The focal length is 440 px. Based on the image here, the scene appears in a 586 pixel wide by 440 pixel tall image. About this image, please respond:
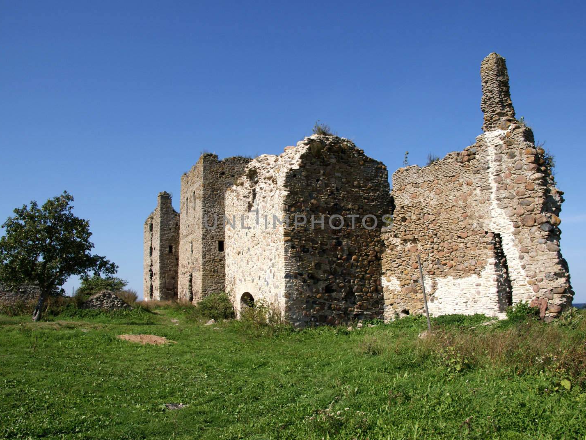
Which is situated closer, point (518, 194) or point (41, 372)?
point (41, 372)

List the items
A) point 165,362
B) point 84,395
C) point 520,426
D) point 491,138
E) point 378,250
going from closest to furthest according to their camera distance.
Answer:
point 520,426 < point 84,395 < point 165,362 < point 491,138 < point 378,250

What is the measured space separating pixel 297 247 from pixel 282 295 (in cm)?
135

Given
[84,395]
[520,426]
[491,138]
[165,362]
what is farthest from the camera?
[491,138]

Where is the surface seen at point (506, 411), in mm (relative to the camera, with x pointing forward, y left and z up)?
(5309, -2600, -2328)

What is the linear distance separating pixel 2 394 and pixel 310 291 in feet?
24.0

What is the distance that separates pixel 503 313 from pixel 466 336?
2.52 m

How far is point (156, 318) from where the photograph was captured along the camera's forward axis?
708 inches

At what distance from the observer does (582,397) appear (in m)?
5.44

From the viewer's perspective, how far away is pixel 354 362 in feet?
26.2

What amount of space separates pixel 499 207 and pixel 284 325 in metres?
6.03

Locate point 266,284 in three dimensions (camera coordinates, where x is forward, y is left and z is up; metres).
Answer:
(12.63, 0.78, -1.86)

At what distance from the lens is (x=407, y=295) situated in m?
12.3

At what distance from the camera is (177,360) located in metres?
8.89

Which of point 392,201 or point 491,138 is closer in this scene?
point 491,138

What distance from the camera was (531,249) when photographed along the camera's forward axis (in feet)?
31.9

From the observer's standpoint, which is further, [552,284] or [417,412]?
[552,284]

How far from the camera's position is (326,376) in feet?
24.0

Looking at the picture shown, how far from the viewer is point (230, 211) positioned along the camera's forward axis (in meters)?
16.0

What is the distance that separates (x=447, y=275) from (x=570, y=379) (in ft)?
17.8

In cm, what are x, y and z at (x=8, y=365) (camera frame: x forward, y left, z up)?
(799, 515, -264)

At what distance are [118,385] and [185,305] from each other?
14299 millimetres

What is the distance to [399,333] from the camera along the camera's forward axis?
33.4 feet
